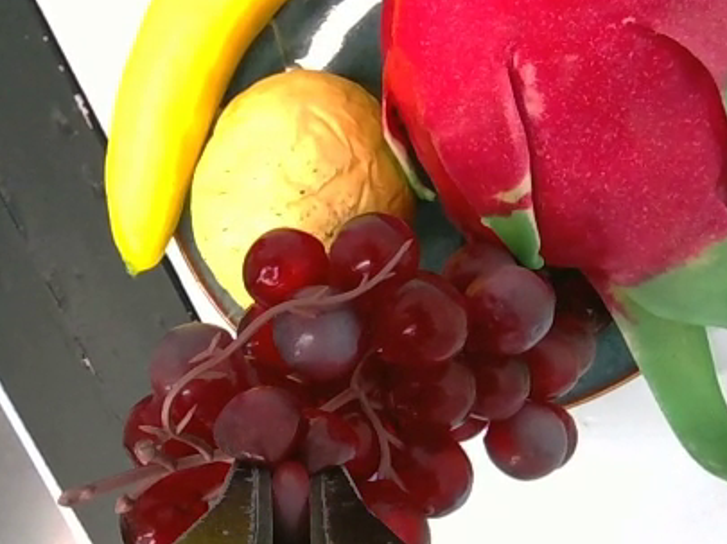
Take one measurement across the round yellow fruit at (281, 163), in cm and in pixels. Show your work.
True size ≈ 5.1 cm
Edges: (243, 91), (322, 239)
Size in pixels = √((322 − 243)² + (239 − 91)²) = 168 px
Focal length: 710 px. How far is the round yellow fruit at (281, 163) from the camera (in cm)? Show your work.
Depth = focal length × true size ÷ size in pixels = 710 × 5.1 ÷ 168 = 21.6 cm
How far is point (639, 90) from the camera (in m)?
0.148
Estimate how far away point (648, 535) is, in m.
0.272
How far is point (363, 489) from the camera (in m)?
0.149
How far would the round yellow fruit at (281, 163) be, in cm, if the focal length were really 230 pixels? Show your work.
Depth = focal length × true size ÷ size in pixels = 230 × 5.1 ÷ 168 = 7.0 cm
